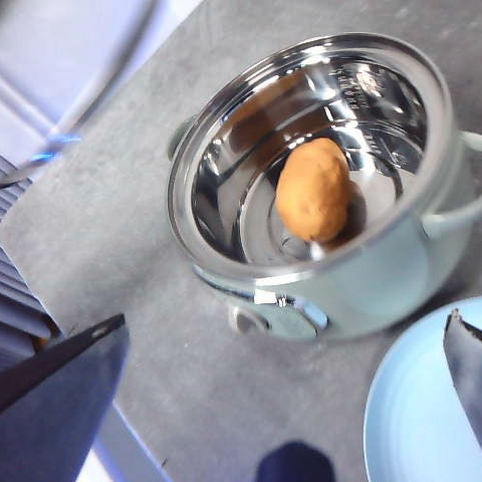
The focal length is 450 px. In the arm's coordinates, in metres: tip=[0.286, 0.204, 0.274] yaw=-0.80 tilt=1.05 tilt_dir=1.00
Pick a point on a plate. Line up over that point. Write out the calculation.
Plate: pixel (419, 436)
Spot straight below the gripper: (415, 472)
Offset right in the picture ≈ 0.006 m
Offset up in the picture ≈ 0.023 m
Picture right, in the arm's axes = (cos(yaw), sin(yaw)) = (cos(-0.80), sin(-0.80)) = (0.697, -0.717)
Picture up, in the arm's axes = (-sin(yaw), cos(yaw)) = (0.717, 0.697)
Move = offset right × picture right + offset up × picture up = 0.006 × (0.697, -0.717) + 0.023 × (0.717, 0.697) = (0.021, 0.012) m
New position = tip + move = (0.286, 0.204) + (0.021, 0.012) = (0.307, 0.216) m
Length of the move = √(0.021² + 0.012²) = 0.024 m
Lined up before the move (within 0.02 m)? 0.024 ≥ 0.02, so no
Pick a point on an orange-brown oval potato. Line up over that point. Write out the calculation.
Orange-brown oval potato: pixel (314, 186)
Spot straight below the gripper: (415, 472)
Offset right in the picture ≈ -0.033 m
Offset up in the picture ≈ 0.193 m
Picture right, in the arm's axes = (cos(yaw), sin(yaw)) = (cos(-0.80), sin(-0.80)) = (0.697, -0.717)
Picture up, in the arm's axes = (-sin(yaw), cos(yaw)) = (0.717, 0.697)
Move = offset right × picture right + offset up × picture up = -0.033 × (0.697, -0.717) + 0.193 × (0.717, 0.697) = (0.115, 0.158) m
New position = tip + move = (0.286, 0.204) + (0.115, 0.158) = (0.401, 0.362) m
Length of the move = √(0.115² + 0.158²) = 0.195 m
Lined up before the move (within 0.02 m)? 0.195 ≥ 0.02, so no
